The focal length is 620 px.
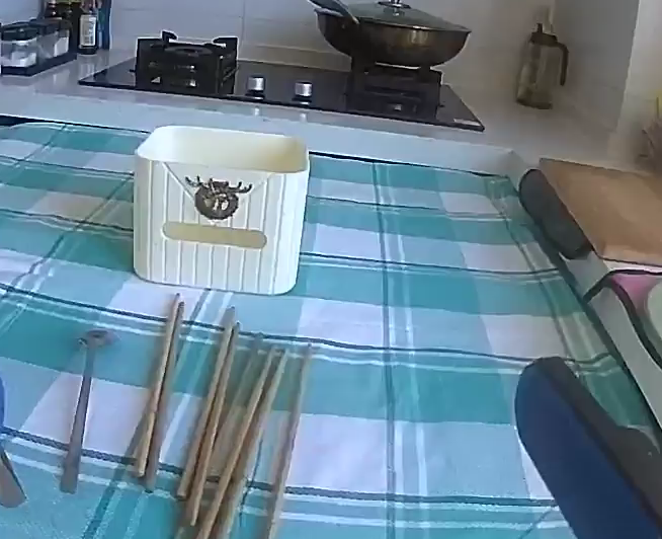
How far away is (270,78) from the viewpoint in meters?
1.244

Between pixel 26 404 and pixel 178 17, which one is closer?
pixel 26 404

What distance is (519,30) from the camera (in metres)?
1.422

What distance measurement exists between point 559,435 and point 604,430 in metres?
0.011

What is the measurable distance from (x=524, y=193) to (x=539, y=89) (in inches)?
24.57

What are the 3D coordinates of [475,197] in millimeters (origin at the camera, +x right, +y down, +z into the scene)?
(216, -103, 909)

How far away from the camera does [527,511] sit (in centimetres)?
37.9

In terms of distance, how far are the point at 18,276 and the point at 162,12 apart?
109.7 cm

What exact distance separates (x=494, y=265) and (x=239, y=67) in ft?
2.866

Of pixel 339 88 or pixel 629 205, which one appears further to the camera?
pixel 339 88

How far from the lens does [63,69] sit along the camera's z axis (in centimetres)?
115.4

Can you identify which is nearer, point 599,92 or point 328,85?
point 599,92

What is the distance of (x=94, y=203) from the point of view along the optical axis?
0.727 metres

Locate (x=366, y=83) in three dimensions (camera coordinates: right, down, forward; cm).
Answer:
(7.3, -35.6, 116.6)

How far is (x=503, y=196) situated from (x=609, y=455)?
0.870 metres

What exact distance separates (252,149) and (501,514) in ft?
1.440

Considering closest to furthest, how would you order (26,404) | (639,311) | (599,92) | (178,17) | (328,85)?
(26,404) < (639,311) < (599,92) < (328,85) < (178,17)

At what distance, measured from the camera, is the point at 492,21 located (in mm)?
1414

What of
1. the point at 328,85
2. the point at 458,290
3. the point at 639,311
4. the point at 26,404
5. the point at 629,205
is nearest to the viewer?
the point at 26,404

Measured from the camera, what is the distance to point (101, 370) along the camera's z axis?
451 mm

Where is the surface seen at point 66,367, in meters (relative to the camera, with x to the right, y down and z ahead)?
(-0.201, 0.081, 0.447)

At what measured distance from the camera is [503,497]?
0.390 meters

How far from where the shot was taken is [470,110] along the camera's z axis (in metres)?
1.195
